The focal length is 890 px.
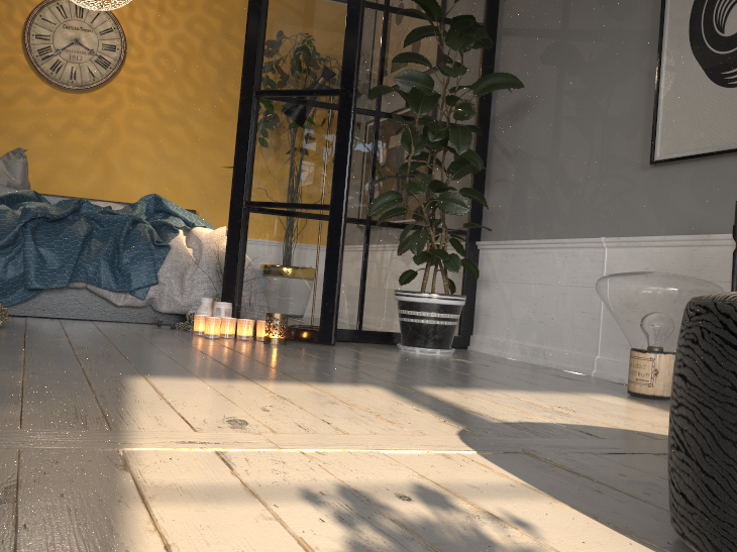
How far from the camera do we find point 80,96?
6716 mm

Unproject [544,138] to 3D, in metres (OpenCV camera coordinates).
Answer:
(0.87, -0.68, 4.39)

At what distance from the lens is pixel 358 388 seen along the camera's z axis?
2.68m

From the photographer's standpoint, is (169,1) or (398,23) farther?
(169,1)

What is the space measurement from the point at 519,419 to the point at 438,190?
2.22 m

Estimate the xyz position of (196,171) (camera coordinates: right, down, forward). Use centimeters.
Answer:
(-135, -83, 703)

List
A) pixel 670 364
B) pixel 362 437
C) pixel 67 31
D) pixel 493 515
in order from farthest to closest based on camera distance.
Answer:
pixel 67 31 > pixel 670 364 > pixel 362 437 > pixel 493 515

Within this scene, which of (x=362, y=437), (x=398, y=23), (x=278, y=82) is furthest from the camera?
(x=398, y=23)

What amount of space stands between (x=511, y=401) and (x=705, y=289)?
799mm

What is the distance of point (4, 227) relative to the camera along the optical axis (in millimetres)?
4565

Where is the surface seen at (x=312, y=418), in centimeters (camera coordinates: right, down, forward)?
(-13, 32, 203)

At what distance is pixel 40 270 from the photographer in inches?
176

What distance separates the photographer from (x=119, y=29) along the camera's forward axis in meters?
6.76

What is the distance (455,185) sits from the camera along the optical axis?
16.0 ft

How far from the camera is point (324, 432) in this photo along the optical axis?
1863 millimetres

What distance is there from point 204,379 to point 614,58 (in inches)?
94.1

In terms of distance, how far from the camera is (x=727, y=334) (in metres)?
1.05

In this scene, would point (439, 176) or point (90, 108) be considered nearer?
point (439, 176)

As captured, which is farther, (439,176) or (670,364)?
(439,176)

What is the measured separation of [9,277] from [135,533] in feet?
12.2

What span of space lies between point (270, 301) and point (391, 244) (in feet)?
2.56

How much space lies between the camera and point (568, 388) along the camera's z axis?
126 inches

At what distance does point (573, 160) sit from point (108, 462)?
3.15 meters
